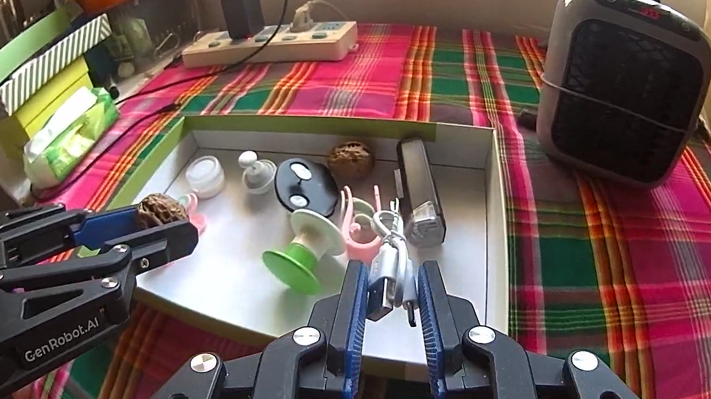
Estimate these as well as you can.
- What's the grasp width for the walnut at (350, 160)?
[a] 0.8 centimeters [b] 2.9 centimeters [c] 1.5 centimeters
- [b]
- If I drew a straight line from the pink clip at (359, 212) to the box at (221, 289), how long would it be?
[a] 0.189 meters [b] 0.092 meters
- [b]
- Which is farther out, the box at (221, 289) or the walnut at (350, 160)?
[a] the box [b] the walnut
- [b]
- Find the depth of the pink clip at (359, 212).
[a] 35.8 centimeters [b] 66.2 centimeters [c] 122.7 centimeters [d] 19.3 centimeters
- [d]
